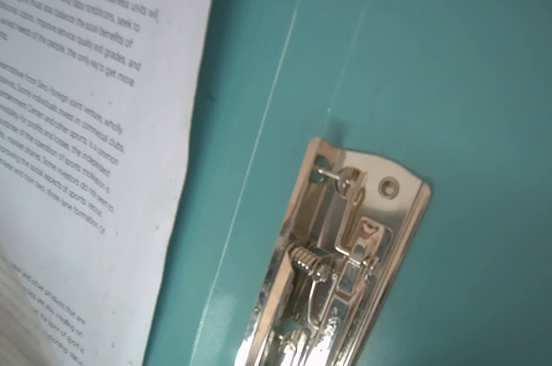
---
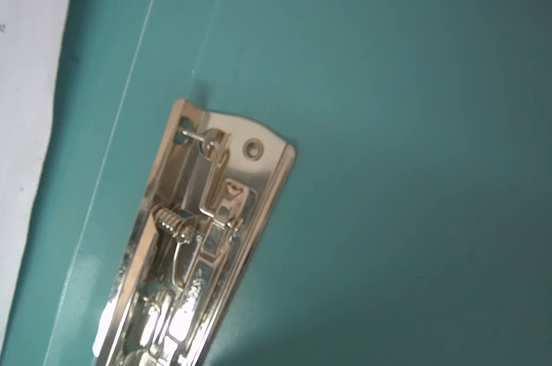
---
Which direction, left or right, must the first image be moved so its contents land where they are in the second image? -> left
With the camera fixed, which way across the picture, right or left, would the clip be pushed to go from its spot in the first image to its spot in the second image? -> left
